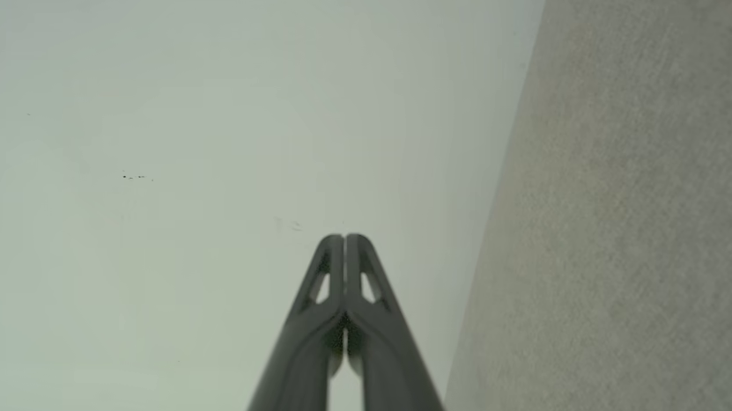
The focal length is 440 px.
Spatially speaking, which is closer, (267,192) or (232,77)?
(232,77)

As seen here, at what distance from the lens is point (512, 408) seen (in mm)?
364

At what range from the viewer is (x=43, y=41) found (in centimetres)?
55.6

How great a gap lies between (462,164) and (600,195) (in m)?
0.406

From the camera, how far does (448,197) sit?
0.685 meters

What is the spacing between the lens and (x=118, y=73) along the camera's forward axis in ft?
1.909

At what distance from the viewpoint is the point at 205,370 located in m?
0.983

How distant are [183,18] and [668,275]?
0.573 meters

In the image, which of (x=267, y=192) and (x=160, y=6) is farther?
(x=267, y=192)

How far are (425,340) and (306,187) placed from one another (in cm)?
42.1

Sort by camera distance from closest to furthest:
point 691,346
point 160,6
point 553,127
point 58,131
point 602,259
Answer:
point 691,346 < point 602,259 < point 553,127 < point 160,6 < point 58,131

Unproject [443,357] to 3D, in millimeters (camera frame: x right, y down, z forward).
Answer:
(163, 322, 900)

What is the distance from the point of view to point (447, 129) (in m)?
0.620

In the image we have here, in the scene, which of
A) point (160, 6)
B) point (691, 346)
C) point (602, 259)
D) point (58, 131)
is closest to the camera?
point (691, 346)

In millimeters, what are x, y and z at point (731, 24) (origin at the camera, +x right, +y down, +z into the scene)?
(139, -69, 166)

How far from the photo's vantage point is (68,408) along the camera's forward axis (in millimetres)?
996

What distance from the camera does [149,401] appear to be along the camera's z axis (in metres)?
1.065

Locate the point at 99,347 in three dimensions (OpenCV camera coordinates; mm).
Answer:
(-619, 330, 940)

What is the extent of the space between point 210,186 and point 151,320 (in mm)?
397

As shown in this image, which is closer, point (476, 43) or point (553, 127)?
point (553, 127)

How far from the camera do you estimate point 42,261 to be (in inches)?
31.04

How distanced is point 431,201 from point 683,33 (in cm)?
50.5

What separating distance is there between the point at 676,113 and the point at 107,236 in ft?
2.729
